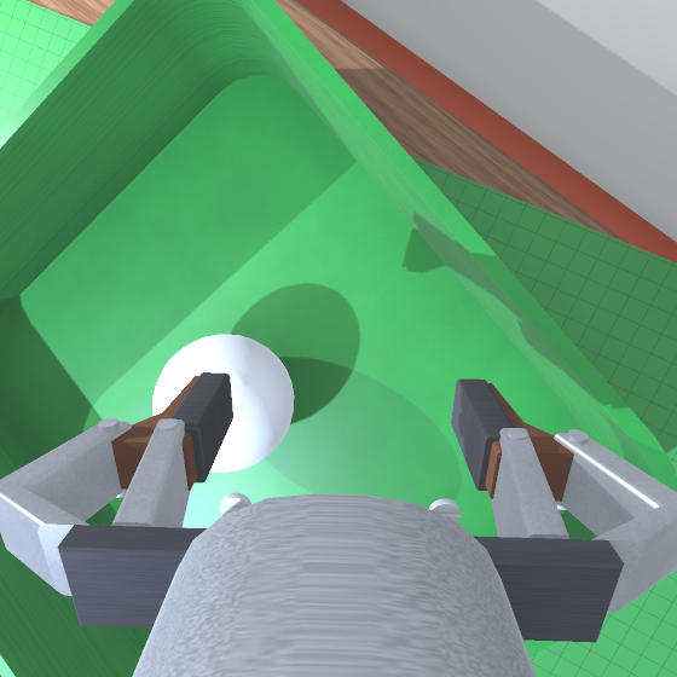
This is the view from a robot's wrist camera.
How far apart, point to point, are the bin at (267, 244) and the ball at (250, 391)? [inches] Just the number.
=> 3.5
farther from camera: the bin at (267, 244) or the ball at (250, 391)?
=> bin
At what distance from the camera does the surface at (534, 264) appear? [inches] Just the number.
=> 8.5
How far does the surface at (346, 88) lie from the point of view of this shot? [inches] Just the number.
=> 6.2
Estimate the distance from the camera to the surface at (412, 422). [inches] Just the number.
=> 8.9
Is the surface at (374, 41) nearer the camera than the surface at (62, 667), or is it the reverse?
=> surface at (62, 667)
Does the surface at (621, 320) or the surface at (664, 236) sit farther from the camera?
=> surface at (664, 236)
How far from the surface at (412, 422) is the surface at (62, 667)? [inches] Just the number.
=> 7.9
